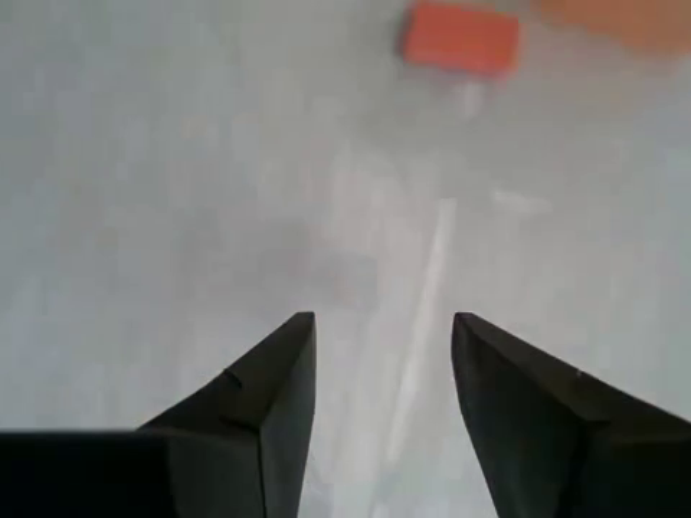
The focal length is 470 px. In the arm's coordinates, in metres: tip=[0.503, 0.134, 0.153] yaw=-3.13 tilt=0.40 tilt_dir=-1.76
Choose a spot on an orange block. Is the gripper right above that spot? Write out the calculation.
Orange block: at (464, 38)
Going straight down, the gripper lands at: (328, 300)
Gap right in the image ≈ 0.072 m
Gap up in the image ≈ 0.141 m
Image right, in the arm's axes = (cos(yaw), sin(yaw)) = (cos(-3.13), sin(-3.13)) = (-1.000, -0.012)
Image up, in the arm's axes = (-sin(yaw), cos(yaw)) = (0.012, -1.000)
Move = gap right * image right + gap up * image up = 0.072 * (-1.000, -0.012) + 0.141 * (0.012, -1.000) = (-0.070, -0.142) m
Target = tip + move = (0.503, 0.134) + (-0.070, -0.142) = (0.433, -0.008) m
Distance to move = sqrt((-0.070)^2 + (-0.142)^2) = 0.158 m
Lined up (within 0.02 m)? 0.158 >= 0.02, so no
